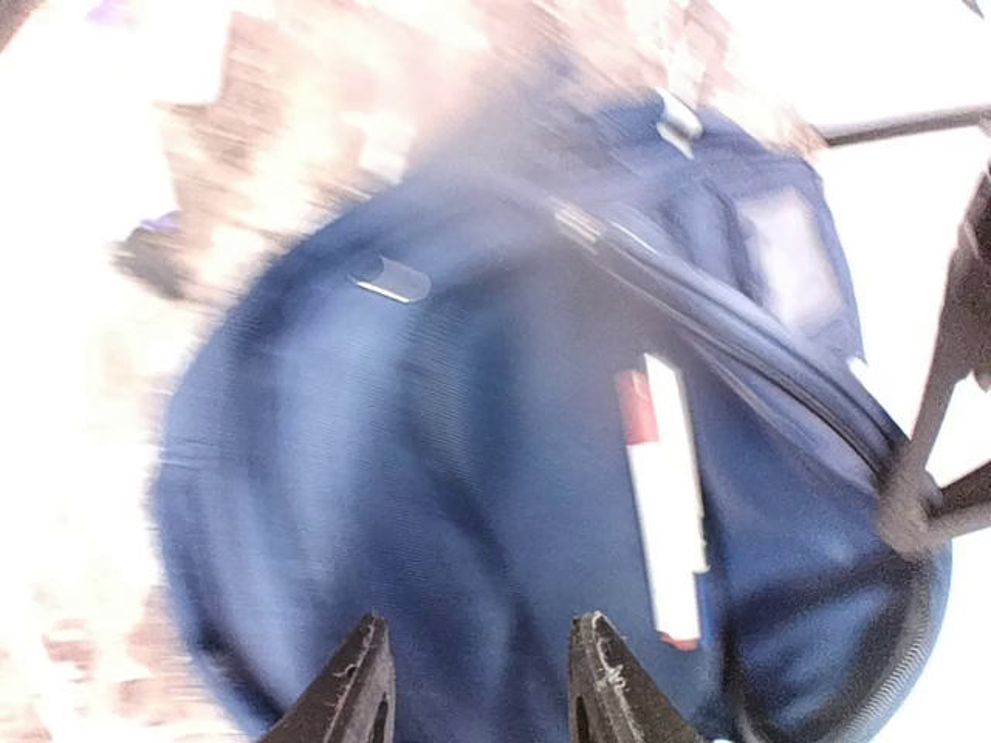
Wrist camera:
> Turning the picture 90 degrees anticlockwise into portrait, which half would hold the red-and-white tag at <666, 496>, the bottom or top?
Top.
> Seen from the camera, to align the gripper with the red-and-white tag at <666, 496>, should I move the red-and-white tag at <666, 496> right or left?
Left.
